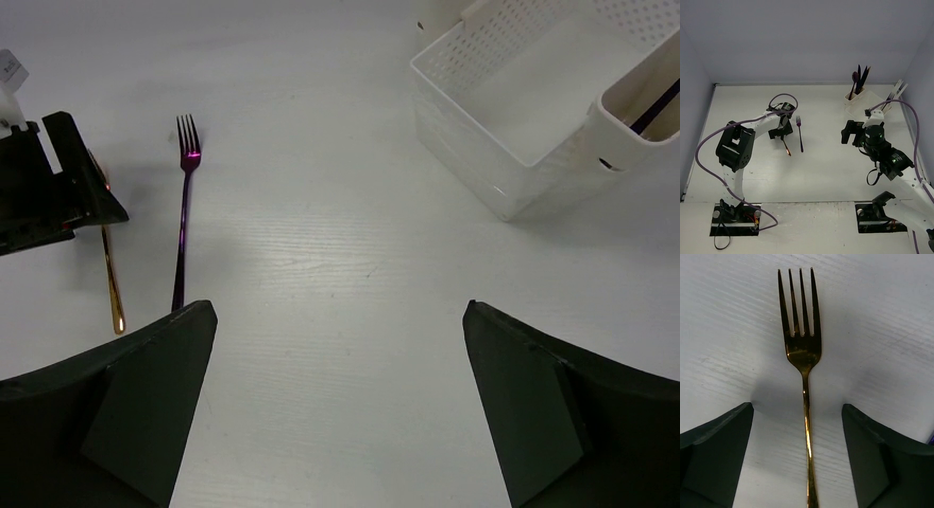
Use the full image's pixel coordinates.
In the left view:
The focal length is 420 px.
> State whether the attached cup @ <629, 136> appears left or right of the gripper.
[a] left [b] right
[b] right
> State whether the purple fork @ <184, 222> appears left or right of the gripper.
[a] left [b] right
[a] left
> How far ahead, along the approach direction, is the attached cup @ <629, 136> from the gripper fingers?
[a] 0.237 m [b] 0.507 m [c] 0.111 m [d] 0.052 m
[c] 0.111 m
